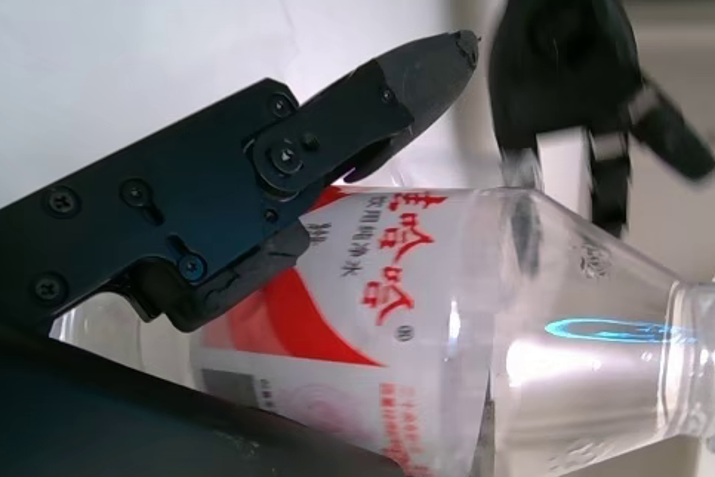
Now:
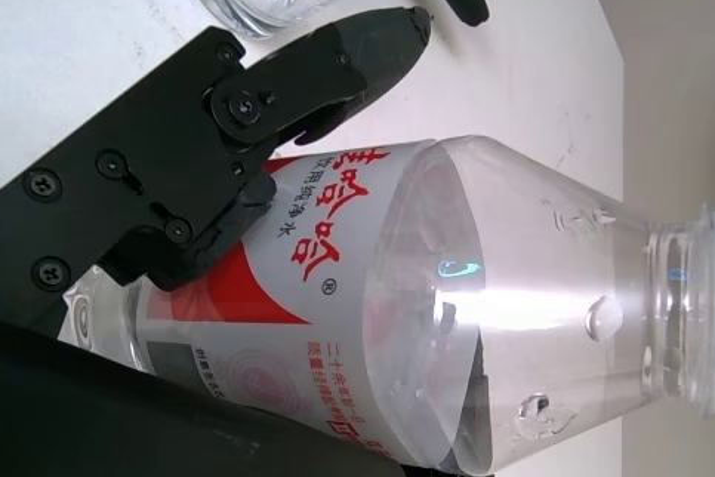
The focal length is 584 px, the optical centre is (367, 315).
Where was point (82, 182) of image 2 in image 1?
on the gripper
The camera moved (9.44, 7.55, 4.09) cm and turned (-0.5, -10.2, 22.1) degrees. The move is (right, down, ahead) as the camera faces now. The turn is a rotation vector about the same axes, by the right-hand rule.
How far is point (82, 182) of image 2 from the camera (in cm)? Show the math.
In image 1: it moves with the camera, so can't triangulate
Depth: about 6.9 cm
